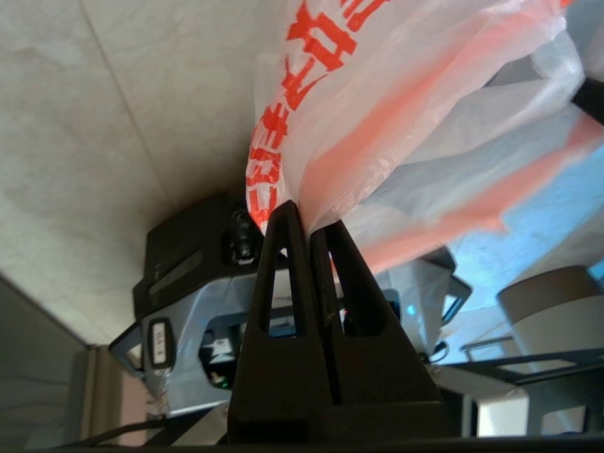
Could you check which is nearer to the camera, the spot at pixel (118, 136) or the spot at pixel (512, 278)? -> the spot at pixel (118, 136)
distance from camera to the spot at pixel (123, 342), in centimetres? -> 58.3 cm
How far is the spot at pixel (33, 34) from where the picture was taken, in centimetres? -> 43.9 cm
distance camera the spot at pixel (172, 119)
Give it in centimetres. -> 56.8 cm
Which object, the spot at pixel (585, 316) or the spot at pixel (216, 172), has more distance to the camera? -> the spot at pixel (585, 316)
